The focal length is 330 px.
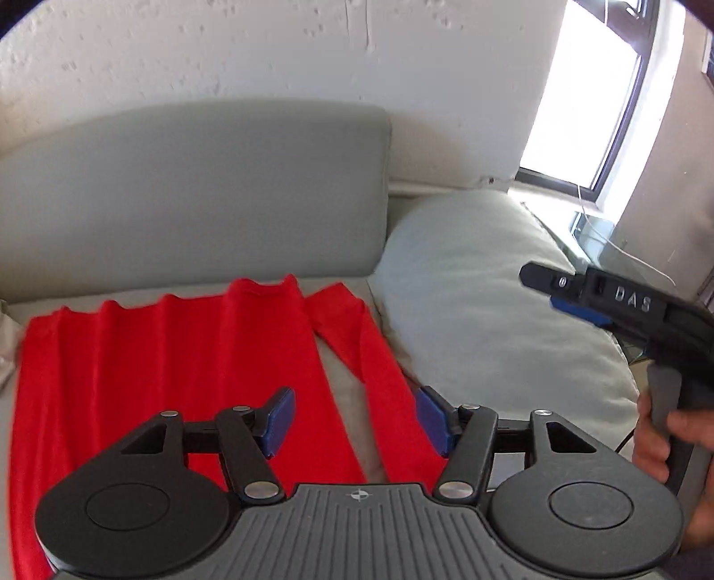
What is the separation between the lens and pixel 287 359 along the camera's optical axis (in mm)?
367

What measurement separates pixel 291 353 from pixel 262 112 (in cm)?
33.8

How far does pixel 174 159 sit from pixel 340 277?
1.015 feet

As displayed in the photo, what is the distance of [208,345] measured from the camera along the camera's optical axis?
36.4 cm

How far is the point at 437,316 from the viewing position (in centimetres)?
39.5

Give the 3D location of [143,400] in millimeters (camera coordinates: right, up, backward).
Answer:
(-239, -96, -298)

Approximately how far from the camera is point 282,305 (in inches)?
16.54

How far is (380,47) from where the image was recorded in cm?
42.6

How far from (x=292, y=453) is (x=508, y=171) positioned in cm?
70.8

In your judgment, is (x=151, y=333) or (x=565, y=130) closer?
(x=151, y=333)

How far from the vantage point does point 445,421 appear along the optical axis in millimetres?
100

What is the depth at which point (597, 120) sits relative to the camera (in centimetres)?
67.3

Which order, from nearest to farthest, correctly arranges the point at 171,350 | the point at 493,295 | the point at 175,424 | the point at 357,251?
the point at 175,424, the point at 171,350, the point at 493,295, the point at 357,251

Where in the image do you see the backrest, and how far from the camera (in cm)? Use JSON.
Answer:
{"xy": [201, 188], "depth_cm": 40.6}

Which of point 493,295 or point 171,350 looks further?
point 493,295

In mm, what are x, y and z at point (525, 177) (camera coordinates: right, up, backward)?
(450, 372, -775)

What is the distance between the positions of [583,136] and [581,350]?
0.802 meters

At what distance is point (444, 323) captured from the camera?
1.263ft
